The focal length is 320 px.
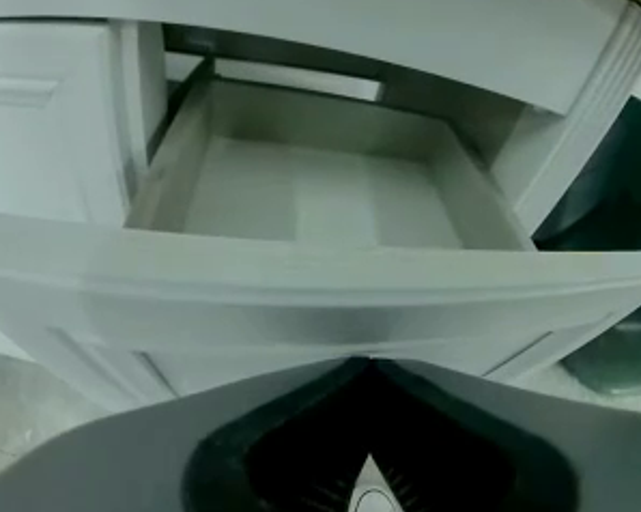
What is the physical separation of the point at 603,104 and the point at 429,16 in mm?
142

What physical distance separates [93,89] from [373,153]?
21.5cm

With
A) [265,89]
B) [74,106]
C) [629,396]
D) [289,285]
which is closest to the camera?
[289,285]

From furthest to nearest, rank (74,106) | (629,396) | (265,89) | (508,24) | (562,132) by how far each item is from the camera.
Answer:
(629,396), (265,89), (562,132), (74,106), (508,24)

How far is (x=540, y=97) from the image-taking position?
0.151m

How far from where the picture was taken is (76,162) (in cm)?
16.7

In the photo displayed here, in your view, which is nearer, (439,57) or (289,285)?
(289,285)

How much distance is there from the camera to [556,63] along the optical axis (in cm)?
13.4

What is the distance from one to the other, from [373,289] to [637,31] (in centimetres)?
21.6

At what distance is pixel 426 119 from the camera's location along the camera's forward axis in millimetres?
253

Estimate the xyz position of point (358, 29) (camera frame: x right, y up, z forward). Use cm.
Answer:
(1.5, 10.2, 12.4)

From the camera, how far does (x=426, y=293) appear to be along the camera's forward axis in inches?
3.87

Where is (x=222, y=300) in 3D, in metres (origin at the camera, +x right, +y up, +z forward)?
(-0.028, -0.013, 0.093)

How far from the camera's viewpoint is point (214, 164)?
237mm

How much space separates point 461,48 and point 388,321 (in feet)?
0.444

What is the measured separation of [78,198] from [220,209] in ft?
0.311

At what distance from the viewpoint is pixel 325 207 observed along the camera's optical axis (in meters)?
0.235

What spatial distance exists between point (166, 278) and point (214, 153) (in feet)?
0.596

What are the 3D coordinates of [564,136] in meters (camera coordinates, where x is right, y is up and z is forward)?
(0.162, 0.075, 0.170)

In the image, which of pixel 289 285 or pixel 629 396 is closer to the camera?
pixel 289 285

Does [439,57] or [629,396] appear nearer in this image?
[439,57]

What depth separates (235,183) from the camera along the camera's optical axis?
231 millimetres

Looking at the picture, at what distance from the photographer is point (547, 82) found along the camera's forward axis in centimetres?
14.4
